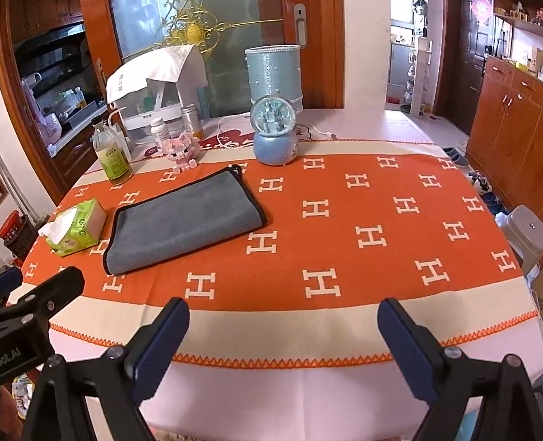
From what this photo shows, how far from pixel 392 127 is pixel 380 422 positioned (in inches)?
29.16

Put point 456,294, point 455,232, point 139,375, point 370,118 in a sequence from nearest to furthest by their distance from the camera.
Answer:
point 139,375 → point 456,294 → point 455,232 → point 370,118

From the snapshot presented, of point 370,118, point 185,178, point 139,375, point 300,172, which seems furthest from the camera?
point 370,118

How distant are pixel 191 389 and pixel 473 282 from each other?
0.43 meters

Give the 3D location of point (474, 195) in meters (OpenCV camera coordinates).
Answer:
(0.452, -0.062, 0.416)

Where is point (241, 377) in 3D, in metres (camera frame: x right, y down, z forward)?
(-0.038, 0.184, 0.249)

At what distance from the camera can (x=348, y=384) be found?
22.8 cm

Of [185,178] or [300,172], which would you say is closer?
[300,172]

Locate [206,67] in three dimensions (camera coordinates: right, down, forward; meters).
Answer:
(-0.234, -0.542, 0.734)

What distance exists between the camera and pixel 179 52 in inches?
23.06

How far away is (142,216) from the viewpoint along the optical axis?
46.2 cm

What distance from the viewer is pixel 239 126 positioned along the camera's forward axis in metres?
0.74

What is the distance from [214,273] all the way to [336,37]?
30.34 inches

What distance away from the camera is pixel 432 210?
1.315 feet

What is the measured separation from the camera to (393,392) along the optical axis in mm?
209

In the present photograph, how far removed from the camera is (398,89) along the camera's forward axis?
268.6 cm

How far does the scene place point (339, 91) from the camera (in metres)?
0.76

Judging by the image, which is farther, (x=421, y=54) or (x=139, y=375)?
(x=421, y=54)

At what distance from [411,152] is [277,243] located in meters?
0.44

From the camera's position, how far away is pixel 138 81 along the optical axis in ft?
1.87

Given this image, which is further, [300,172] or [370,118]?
[370,118]

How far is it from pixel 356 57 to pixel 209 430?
0.97 m

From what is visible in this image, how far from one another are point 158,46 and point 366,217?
2.913 ft
